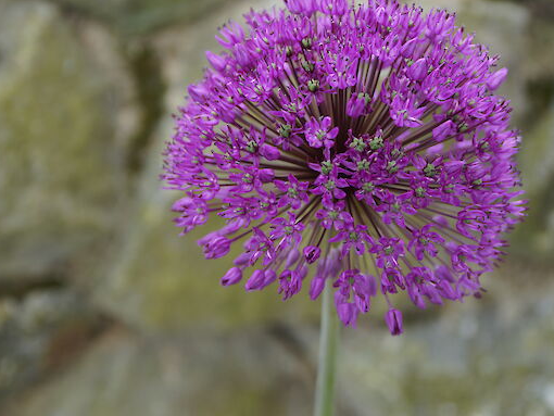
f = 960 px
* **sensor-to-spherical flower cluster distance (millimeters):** 249
